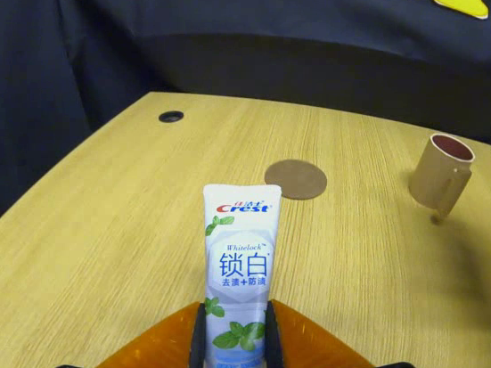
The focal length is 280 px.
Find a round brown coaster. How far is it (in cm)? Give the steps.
Position in the image: (296, 179)
Edge pixels: (265, 179), (326, 179)
Span in pixels = 326 - 265 = 61 px
True span: about 9.2 cm
Depth = focal length * true span / span in pixels = 280 * 9.2 / 61 = 42.2 cm
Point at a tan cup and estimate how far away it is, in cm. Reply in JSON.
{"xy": [441, 173], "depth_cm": 31.9}
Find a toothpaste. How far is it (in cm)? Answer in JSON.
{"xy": [241, 267], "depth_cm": 13.2}
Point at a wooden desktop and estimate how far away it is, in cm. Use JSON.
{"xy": [98, 240], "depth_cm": 31.9}
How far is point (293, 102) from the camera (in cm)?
60.8
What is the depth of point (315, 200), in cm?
37.6
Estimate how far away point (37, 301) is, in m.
0.24
